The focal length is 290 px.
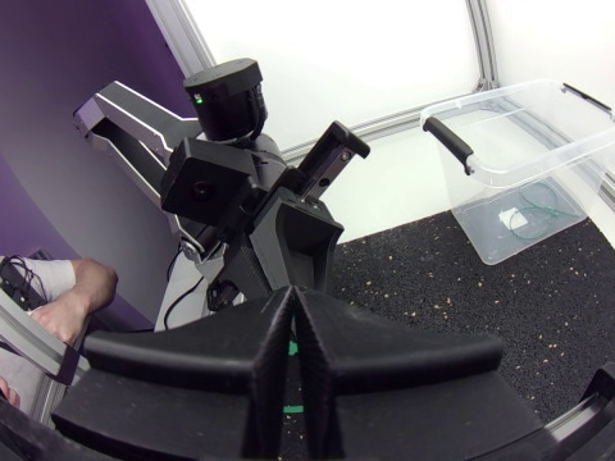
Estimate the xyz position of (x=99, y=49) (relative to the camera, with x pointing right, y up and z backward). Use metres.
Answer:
(-1.270, 1.097, -1.176)

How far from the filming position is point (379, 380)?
38 mm

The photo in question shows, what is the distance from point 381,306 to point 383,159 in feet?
1.28

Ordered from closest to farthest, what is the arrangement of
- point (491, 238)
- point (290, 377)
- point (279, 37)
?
point (290, 377), point (491, 238), point (279, 37)

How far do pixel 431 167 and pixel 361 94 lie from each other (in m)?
0.28

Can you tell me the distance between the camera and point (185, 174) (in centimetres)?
15.9

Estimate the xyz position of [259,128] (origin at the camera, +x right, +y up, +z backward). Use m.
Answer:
(-0.037, 0.079, -0.214)

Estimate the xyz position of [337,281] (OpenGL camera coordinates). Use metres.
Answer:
(0.046, -0.077, -0.438)

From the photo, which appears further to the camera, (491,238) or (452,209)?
(452,209)

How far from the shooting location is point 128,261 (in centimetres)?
139.2

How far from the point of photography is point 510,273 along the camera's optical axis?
32.6cm

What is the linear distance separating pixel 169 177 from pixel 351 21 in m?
0.64

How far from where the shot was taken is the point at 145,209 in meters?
1.58

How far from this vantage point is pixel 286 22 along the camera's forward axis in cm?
55.9

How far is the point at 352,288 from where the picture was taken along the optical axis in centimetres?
41.7

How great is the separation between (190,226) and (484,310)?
42.3 centimetres

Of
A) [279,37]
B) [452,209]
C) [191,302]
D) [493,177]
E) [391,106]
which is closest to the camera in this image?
[493,177]

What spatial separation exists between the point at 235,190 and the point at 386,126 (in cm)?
64.5

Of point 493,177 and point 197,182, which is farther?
point 493,177

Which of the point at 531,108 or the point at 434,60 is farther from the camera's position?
the point at 434,60

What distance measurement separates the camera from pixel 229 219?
0.18 metres

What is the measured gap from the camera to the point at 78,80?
1070mm

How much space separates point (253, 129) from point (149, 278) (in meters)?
1.62
